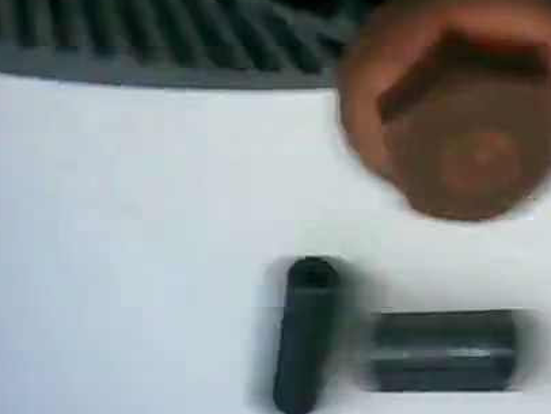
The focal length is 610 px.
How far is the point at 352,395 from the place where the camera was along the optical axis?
0.248 meters

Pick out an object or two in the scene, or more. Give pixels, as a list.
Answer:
- bolt (466, 101)

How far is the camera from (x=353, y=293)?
0.264 metres

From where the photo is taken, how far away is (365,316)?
0.261m

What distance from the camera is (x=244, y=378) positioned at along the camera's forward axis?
242 mm

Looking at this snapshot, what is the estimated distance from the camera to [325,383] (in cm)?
24.7

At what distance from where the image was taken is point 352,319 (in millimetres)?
259
